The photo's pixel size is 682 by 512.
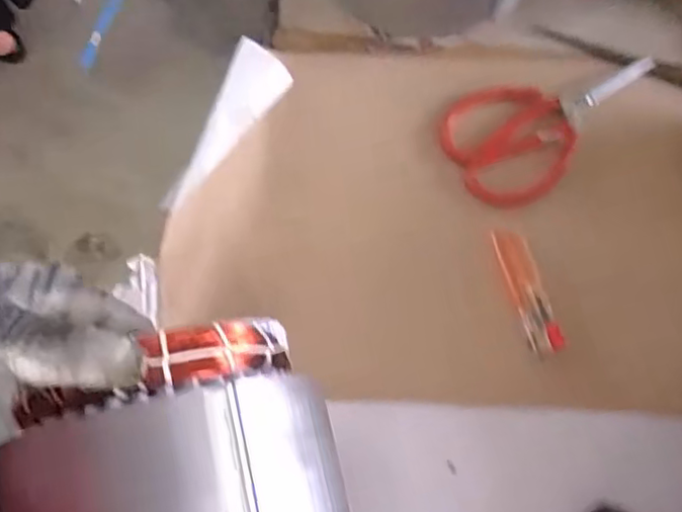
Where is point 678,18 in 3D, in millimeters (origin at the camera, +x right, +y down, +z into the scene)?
(248, -175, 459)

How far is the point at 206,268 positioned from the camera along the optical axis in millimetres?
413

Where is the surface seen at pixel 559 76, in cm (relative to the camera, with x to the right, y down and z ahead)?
(16.1, -13.2, 46.0)

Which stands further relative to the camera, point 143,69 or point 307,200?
point 143,69

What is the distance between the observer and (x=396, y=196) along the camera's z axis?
43.6cm

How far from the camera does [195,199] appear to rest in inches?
16.04

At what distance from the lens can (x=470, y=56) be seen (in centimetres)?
46.1

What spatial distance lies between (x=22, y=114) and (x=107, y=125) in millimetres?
178

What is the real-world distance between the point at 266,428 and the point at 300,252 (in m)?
0.172

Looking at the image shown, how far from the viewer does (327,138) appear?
1.441ft

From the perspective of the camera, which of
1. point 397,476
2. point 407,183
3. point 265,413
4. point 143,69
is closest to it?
point 265,413

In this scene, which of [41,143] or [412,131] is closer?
[412,131]

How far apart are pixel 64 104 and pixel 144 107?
169 mm

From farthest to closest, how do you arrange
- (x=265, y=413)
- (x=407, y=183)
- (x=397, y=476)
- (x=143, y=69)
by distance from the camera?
(x=143, y=69) → (x=407, y=183) → (x=397, y=476) → (x=265, y=413)

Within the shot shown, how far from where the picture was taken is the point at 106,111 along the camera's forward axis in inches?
53.11

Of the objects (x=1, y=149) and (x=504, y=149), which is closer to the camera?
(x=504, y=149)

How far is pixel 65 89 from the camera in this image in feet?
4.358

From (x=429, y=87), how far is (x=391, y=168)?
0.069 meters

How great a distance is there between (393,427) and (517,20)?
31.0 cm

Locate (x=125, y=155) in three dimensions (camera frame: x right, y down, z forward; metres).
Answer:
(-0.471, -0.221, 1.369)

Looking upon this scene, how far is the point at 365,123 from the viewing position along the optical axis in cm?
44.5

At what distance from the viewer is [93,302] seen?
26.9 centimetres

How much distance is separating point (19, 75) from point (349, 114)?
1.146 meters
